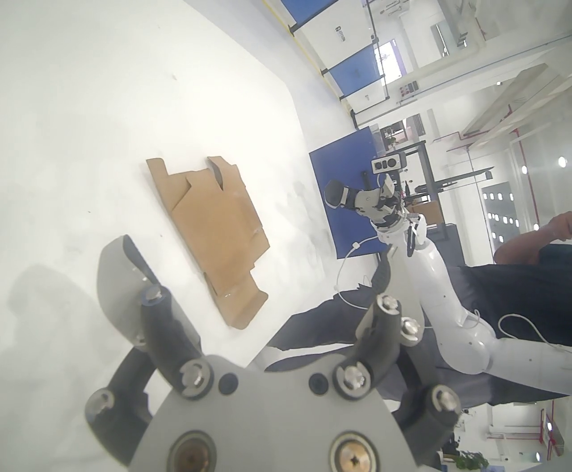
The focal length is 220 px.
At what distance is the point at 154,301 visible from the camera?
0.240 feet

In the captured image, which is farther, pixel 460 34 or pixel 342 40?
pixel 460 34

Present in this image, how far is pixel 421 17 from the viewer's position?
4.255 m

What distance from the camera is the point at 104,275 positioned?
0.258 ft

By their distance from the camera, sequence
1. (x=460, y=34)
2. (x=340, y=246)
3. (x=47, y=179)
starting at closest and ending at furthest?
1. (x=47, y=179)
2. (x=340, y=246)
3. (x=460, y=34)

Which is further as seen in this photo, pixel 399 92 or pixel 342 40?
pixel 399 92

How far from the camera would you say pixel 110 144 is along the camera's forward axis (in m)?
0.206

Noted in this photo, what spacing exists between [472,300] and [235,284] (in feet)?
2.517

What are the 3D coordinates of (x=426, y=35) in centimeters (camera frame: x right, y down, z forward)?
(333.7, -447.7, 435.9)

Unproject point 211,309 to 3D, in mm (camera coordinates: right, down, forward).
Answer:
(-82, 91, 264)

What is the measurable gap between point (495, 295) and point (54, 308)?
0.967m

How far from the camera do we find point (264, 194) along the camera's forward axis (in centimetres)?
42.3

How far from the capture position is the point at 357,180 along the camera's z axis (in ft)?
2.274

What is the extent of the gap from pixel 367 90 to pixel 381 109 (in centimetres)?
66.7

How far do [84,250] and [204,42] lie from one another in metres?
0.412

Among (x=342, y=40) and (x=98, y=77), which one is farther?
(x=342, y=40)

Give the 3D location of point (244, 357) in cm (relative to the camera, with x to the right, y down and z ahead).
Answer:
(-4.5, 16.7, 29.0)

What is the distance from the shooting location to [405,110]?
4.691m

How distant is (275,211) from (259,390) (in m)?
0.398

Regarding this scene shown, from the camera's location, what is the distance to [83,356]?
155 mm

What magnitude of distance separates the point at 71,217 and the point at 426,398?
0.252 meters

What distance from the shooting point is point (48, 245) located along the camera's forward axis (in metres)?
0.153

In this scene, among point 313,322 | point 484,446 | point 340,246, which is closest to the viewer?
point 340,246
